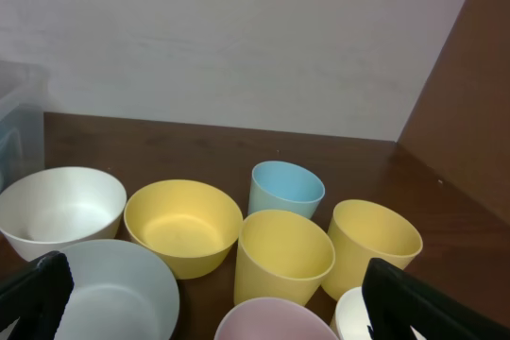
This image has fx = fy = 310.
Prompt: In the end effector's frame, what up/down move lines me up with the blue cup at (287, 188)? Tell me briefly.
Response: Move 9.6 cm down.

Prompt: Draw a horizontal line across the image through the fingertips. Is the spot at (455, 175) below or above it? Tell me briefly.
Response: In the image, the spot at (455, 175) is above the fingertips.

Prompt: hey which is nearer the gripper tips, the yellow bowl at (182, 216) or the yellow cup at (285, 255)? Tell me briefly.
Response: the yellow cup

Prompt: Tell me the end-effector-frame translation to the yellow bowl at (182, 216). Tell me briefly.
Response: Shift 3.7 cm left, 13.3 cm down and 23.7 cm forward.

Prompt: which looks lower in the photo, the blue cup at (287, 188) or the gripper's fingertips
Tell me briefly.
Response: In the photo, the gripper's fingertips appear lower than the blue cup at (287, 188).

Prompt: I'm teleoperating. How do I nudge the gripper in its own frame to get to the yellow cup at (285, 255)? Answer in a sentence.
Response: The gripper should go 6.7 cm right, 11.9 cm down and 15.3 cm forward.

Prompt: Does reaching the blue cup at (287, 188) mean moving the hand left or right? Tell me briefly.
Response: Should be right.

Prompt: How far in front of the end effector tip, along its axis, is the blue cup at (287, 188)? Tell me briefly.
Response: 24.1 cm from the fingertips.

